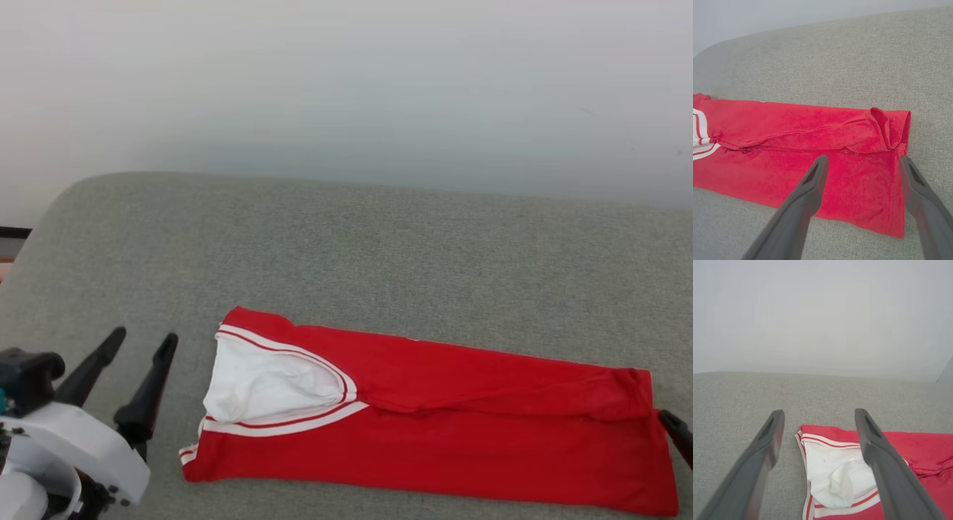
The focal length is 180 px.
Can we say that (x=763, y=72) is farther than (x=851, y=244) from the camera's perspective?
Yes

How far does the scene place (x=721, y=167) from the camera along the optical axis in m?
0.304

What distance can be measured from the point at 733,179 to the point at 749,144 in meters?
0.057

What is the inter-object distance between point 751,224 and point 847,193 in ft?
0.465

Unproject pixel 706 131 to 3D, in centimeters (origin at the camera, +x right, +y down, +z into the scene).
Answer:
(-18.5, 0.2, 32.7)

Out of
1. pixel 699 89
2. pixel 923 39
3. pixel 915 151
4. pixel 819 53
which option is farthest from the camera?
pixel 699 89

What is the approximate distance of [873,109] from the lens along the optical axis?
19.7 centimetres

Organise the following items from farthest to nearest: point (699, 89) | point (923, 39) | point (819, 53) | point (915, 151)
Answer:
1. point (699, 89)
2. point (819, 53)
3. point (923, 39)
4. point (915, 151)

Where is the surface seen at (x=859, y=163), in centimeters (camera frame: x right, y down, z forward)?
(4.1, 3.8, 20.0)

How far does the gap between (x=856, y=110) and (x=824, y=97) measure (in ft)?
0.228

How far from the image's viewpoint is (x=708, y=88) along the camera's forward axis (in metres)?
0.456

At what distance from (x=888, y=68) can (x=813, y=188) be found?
0.225 m

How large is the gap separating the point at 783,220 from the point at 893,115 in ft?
0.543

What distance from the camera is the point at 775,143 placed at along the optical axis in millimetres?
262

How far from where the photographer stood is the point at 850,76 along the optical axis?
0.270 m

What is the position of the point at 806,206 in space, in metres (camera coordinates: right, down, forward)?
(-0.007, 0.032, 0.078)

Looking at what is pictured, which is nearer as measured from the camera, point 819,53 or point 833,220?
point 833,220

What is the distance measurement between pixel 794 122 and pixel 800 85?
77 millimetres

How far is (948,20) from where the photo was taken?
0.832ft

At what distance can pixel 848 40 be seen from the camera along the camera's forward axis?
322 millimetres

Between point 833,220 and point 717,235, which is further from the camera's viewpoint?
point 717,235

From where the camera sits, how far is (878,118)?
0.630ft

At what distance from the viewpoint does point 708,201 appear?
0.311m
